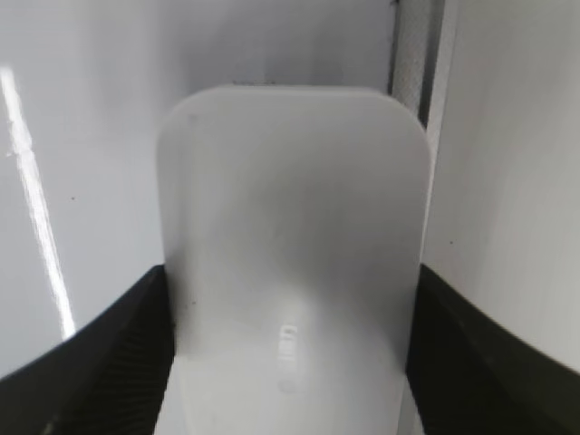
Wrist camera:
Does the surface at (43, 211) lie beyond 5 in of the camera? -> Yes.
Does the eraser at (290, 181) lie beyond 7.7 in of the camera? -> No.
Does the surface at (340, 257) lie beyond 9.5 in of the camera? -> No.
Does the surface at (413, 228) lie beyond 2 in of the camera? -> Yes.
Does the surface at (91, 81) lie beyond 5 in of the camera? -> Yes.
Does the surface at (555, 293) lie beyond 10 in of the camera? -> No.
